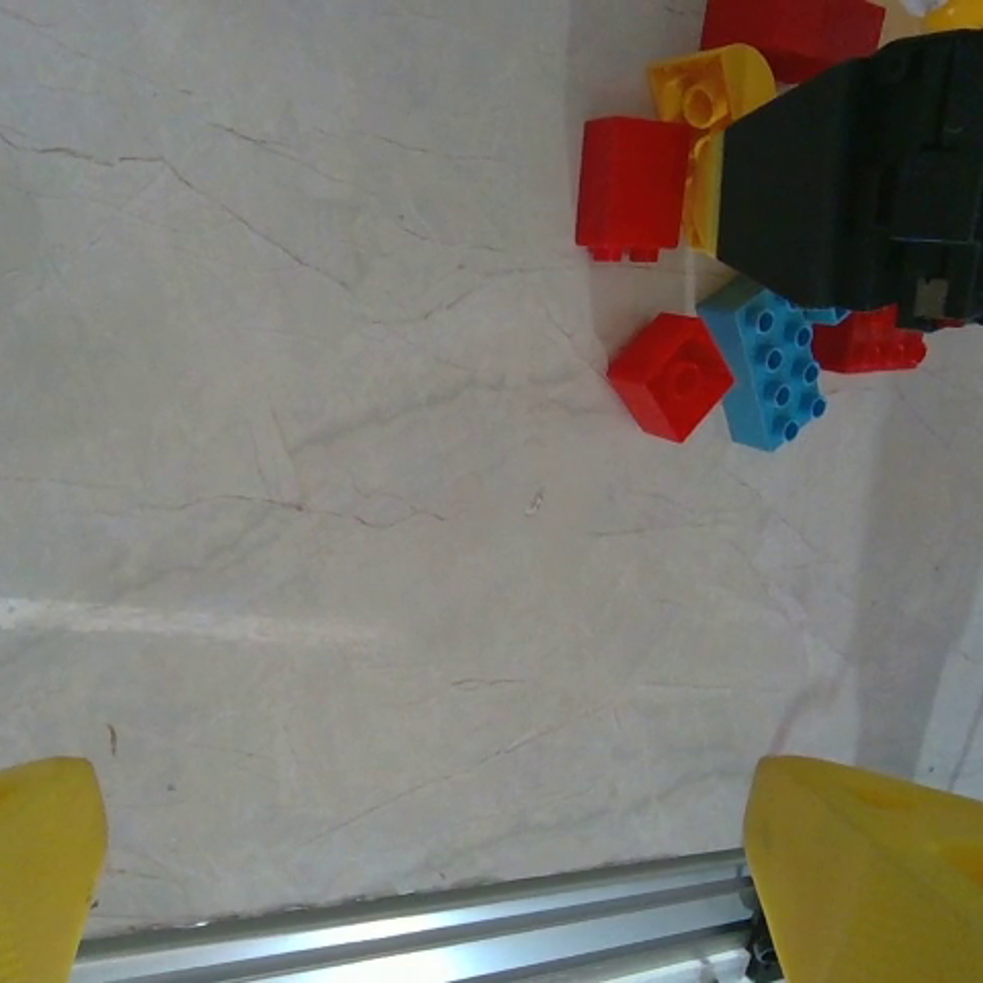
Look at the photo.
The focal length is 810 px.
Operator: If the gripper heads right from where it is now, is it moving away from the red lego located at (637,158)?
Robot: No
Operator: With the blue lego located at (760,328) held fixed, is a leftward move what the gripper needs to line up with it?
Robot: No
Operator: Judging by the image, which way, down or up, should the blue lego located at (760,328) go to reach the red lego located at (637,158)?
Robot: up
